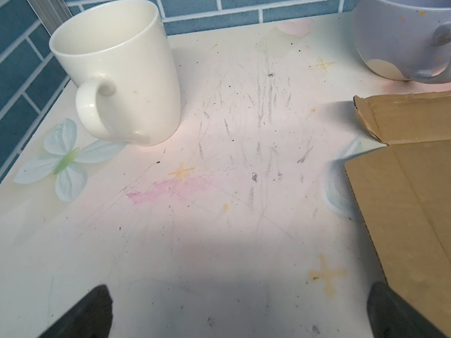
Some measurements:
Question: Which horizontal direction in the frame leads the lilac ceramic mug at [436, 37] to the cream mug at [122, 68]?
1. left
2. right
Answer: 1. left

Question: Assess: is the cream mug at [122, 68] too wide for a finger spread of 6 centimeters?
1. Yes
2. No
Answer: 1. Yes

